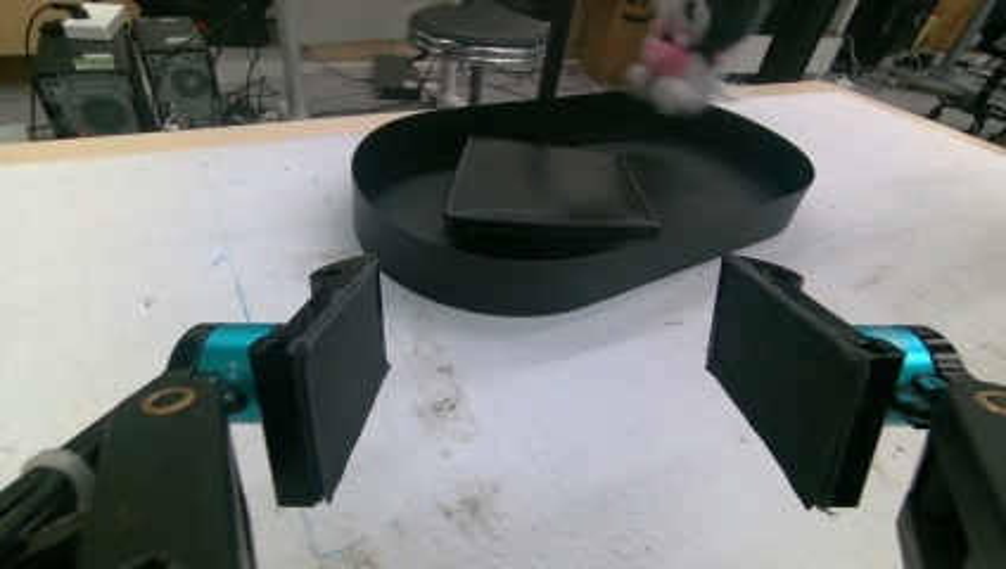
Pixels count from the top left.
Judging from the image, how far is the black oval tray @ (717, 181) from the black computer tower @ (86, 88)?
I'd say 129.3 centimeters.
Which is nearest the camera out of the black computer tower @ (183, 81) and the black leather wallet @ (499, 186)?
The closer one is the black leather wallet.
